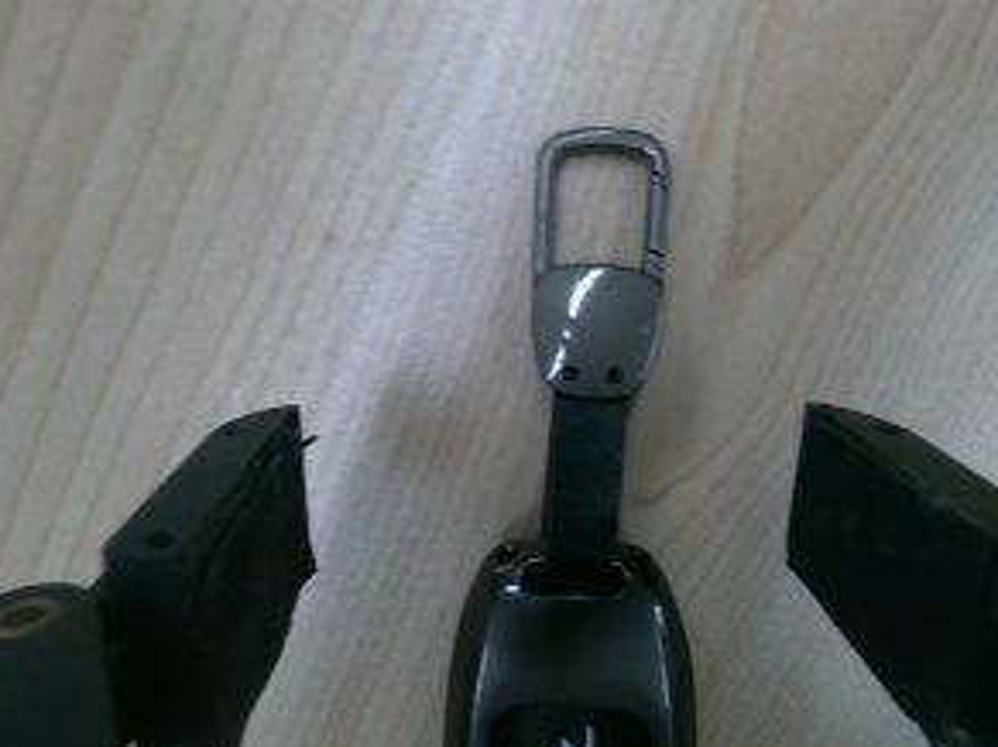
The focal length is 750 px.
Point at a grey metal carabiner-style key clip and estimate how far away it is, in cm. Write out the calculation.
Location: (598, 299)
Edge pixels: (597, 396), (604, 129)
Size in the image = √((604 − 597)² + (396 − 129)²) = 267 px
Actual size ≈ 4.3 cm
Distance = focal length × actual size / size in the image = 750 × 4.3 / 267 = 12.1 cm
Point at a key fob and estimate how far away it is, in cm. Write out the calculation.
Location: (574, 714)
Edge pixels: (454, 681), (691, 681)
Size in the image = 691 − 454 = 237 px
Actual size ≈ 3.7 cm
Distance = focal length × actual size / size in the image = 750 × 3.7 / 237 = 11.7 cm
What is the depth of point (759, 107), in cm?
11.9
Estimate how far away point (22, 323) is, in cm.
13.5
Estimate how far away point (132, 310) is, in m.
0.133
